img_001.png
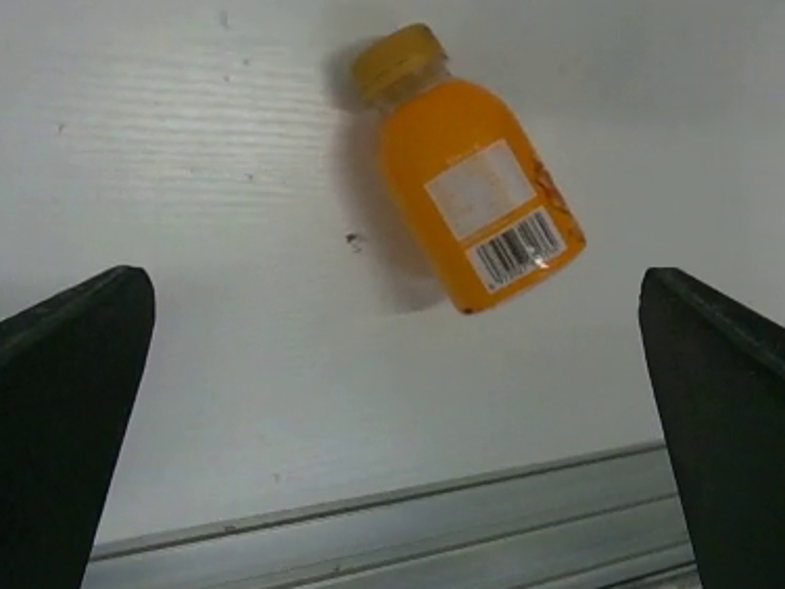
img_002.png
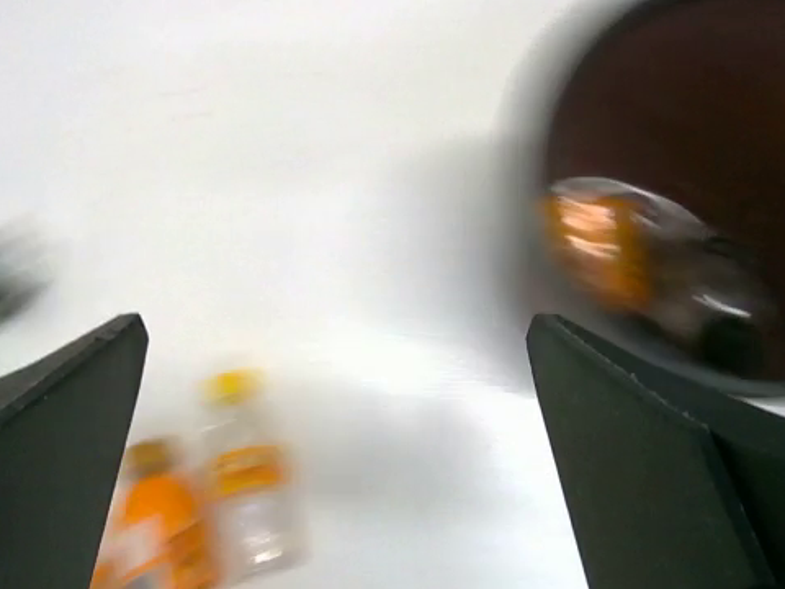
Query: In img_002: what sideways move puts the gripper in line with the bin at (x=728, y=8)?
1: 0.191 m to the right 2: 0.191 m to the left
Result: 1
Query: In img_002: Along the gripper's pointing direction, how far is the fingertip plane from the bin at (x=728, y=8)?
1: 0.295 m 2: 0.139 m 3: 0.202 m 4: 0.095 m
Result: 3
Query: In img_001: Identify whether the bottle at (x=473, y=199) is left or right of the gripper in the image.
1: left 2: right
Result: 2
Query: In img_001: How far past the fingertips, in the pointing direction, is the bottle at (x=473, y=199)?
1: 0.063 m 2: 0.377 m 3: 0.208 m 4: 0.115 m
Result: 4
